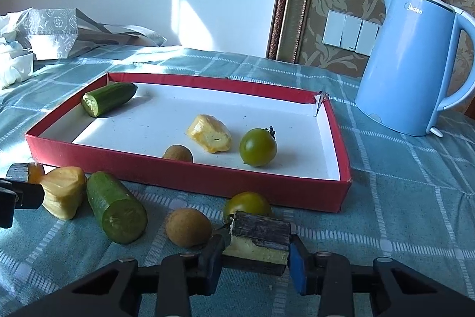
- For a person standing opposite the camera and facing it, which side of the blue kettle is the brown round fruit seen at (188,228) on from their point of view, left or right?
- right
- Where should a highlight box go to cover the blue kettle, right or left?
- right
- Would the blue kettle slide through a gap that the green tomato seen at (258,147) only barely fits through?
- no
- Lit by the same flash from equal distance, which of the yellow chunk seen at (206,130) or the blue kettle would block more of the light?
- the blue kettle
